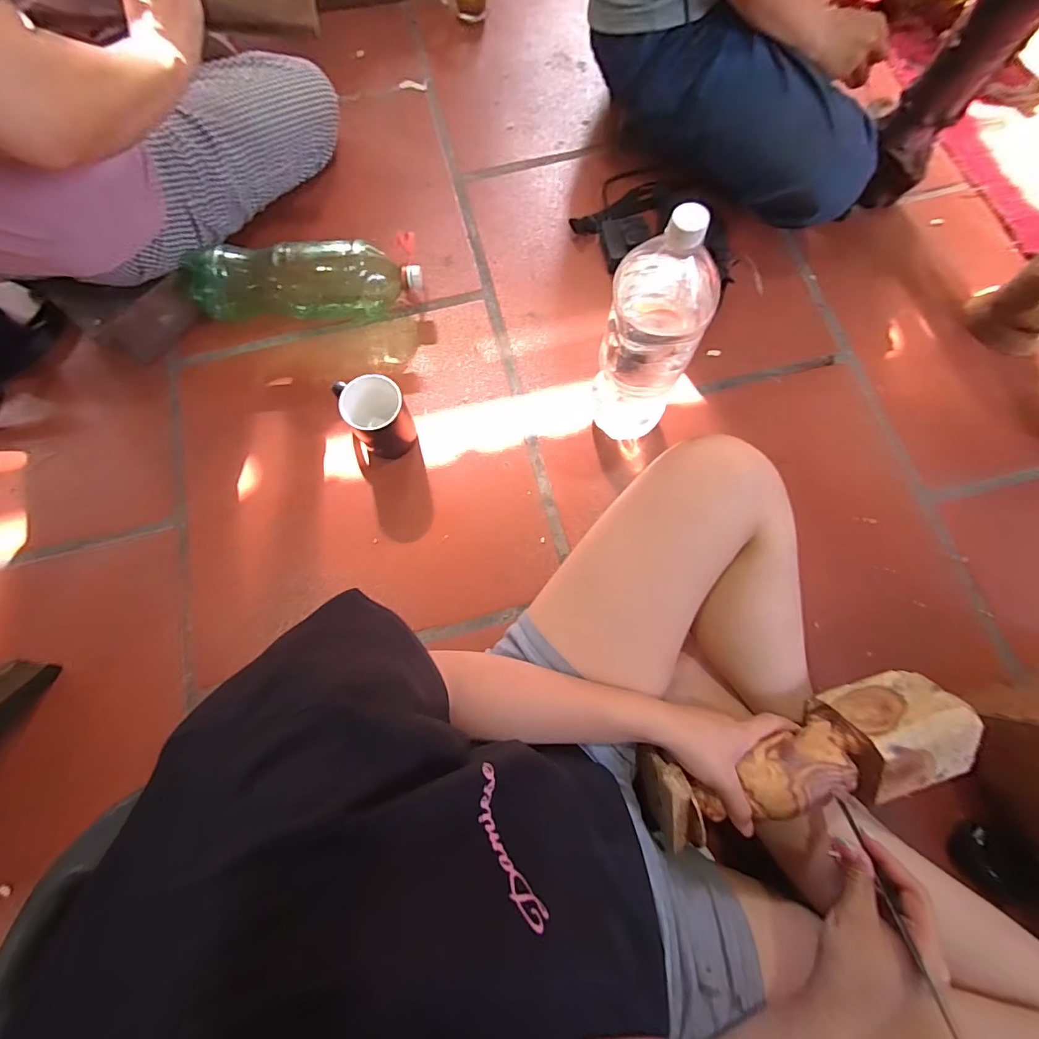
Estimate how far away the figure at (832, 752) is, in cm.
45.0
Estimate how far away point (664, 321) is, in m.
0.485
